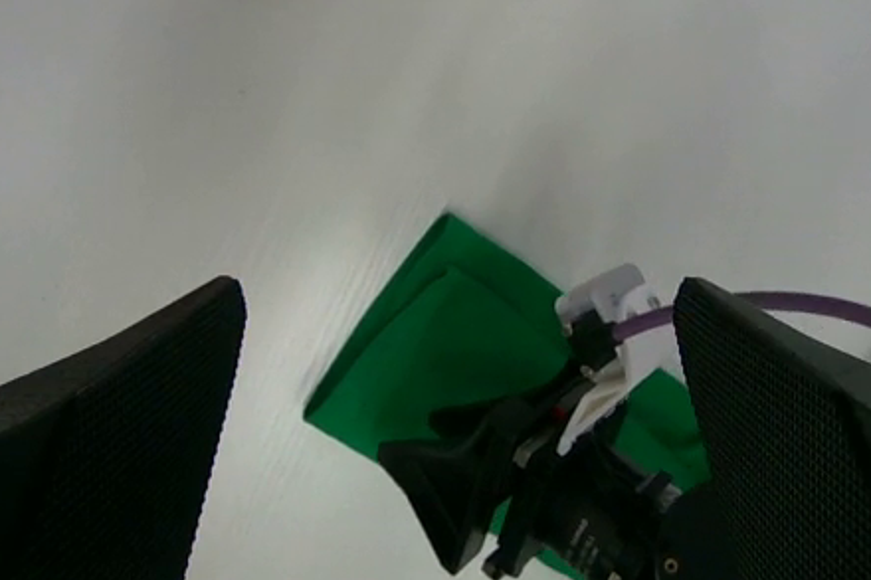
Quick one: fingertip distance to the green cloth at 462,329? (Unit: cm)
The gap is 32.9 centimetres.
